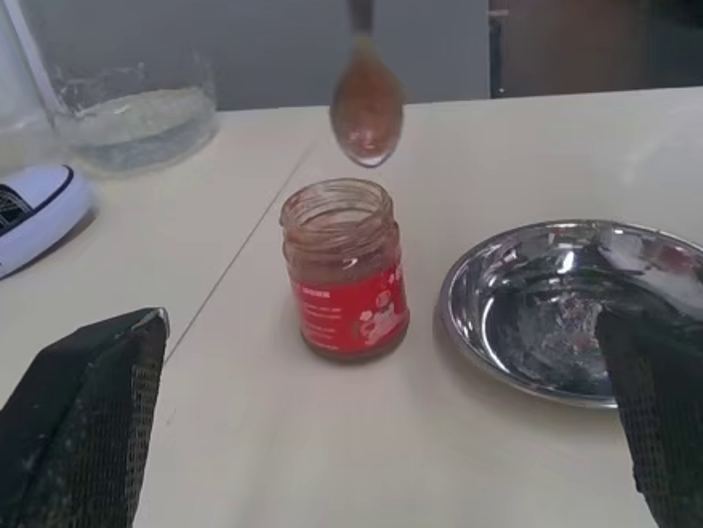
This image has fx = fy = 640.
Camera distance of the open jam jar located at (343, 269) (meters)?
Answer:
The camera is 0.284 meters from the open jam jar located at (343, 269).
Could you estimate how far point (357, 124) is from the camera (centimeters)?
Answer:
About 23.8 centimeters.
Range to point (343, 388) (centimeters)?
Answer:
Around 30.4 centimeters.
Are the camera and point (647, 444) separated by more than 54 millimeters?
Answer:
Yes.
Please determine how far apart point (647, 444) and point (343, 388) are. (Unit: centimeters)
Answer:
It's about 22.4 centimeters.
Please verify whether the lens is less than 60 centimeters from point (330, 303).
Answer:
Yes.
